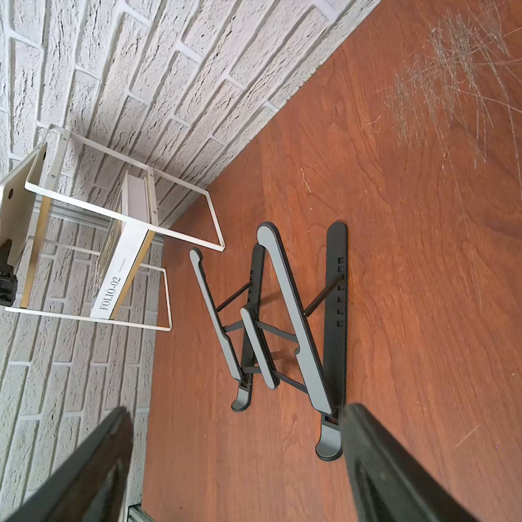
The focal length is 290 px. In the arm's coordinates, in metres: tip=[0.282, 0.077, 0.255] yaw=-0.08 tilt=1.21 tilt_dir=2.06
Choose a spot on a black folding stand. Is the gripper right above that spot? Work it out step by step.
Black folding stand: at (325, 381)
Spot straight below the gripper: (508, 416)
Error right in the picture ≈ -0.140 m
Error up in the picture ≈ 0.028 m
Picture right, in the arm's axes = (cos(yaw), sin(yaw)) = (cos(-0.08), sin(-0.08)) = (0.997, -0.080)
Picture up, in the arm's axes = (-sin(yaw), cos(yaw)) = (0.080, 0.997)
Move = error right × picture right + error up × picture up = -0.140 × (0.997, -0.080) + 0.028 × (0.080, 0.997) = (-0.137, 0.039) m
New position = tip + move = (0.282, 0.077) + (-0.137, 0.039) = (0.145, 0.116) m
Distance to move = √((-0.137)² + 0.039²) = 0.142 m
Lined up (within 0.02 m)? 0.142 ≥ 0.02, so no
